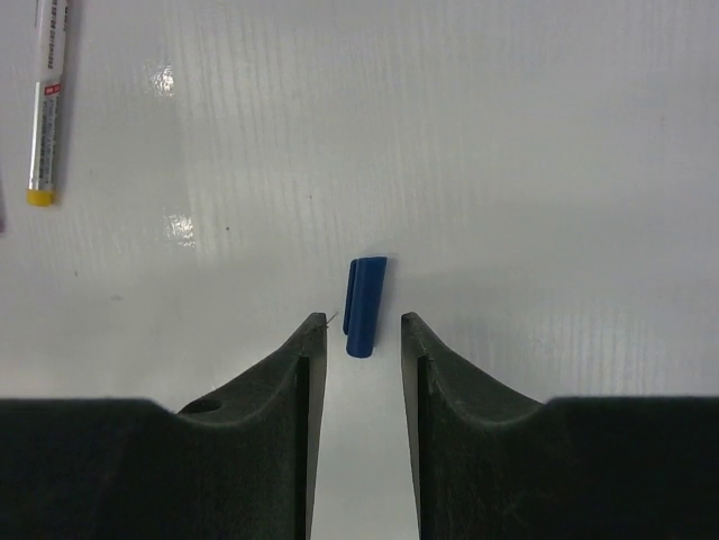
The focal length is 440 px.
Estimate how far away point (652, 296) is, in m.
0.158
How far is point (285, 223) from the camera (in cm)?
18.1
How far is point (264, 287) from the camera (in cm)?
18.9
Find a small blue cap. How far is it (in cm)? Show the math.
Position in the image: (365, 270)
Edges: (354, 355), (369, 258)
Size in the image = √((369 − 354)² + (355 − 258)²) = 98 px
Actual size ≈ 4.0 cm
Depth = focal length × actual size ÷ size in the image = 440 × 4.0 ÷ 98 = 18.0 cm
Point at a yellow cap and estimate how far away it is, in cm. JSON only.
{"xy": [38, 197], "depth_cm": 19.6}
